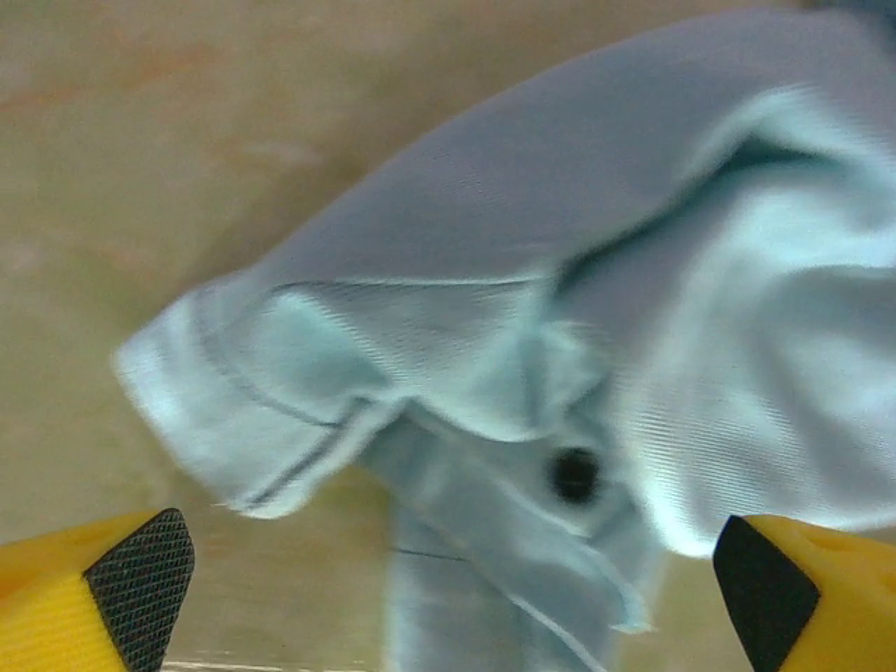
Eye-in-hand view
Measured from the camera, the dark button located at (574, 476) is 19.8 centimetres away.
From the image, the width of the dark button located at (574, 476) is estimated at 1.7 centimetres.
